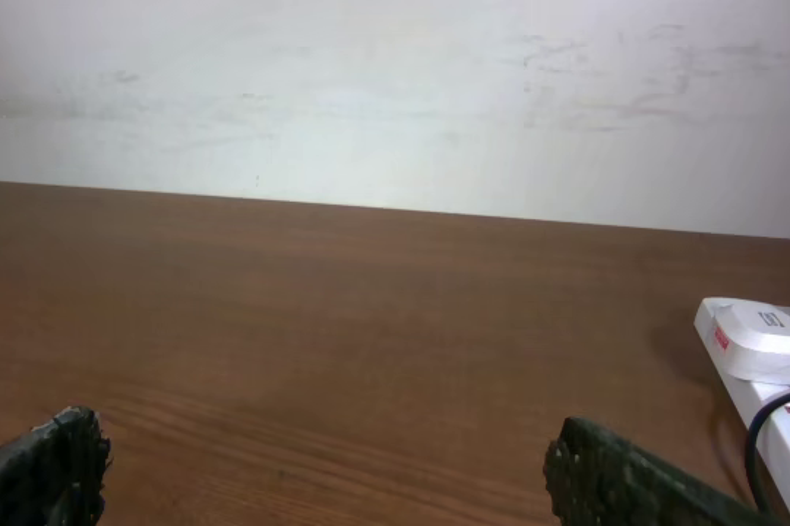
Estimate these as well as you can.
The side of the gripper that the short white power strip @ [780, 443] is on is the right.
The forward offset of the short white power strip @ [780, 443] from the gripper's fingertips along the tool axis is 12.7 cm.
